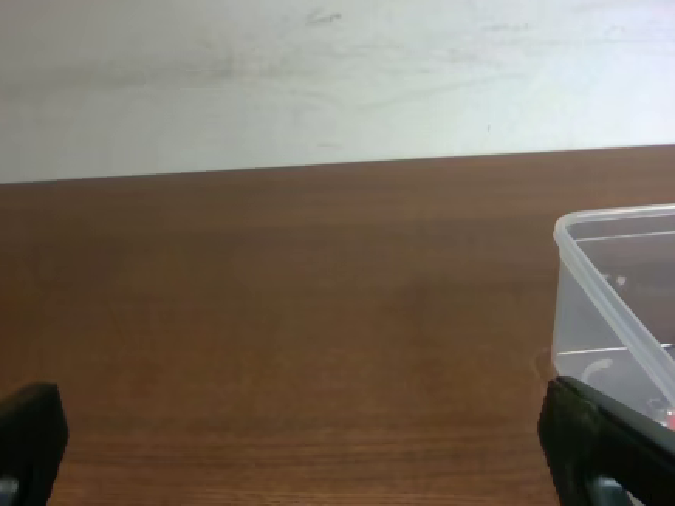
Input: How far must the jaws travel forward to reach the level of the container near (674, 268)? Answer in a sentence.
Output: The forward offset of the container from the gripper's fingertips along the tool axis is 18.1 centimeters.
Input: The gripper needs to line up with the container; what side-to-side move does that take? Answer in a sentence.
Output: In the left-right direction, the container is displaced from the claw by 21.6 centimeters right.
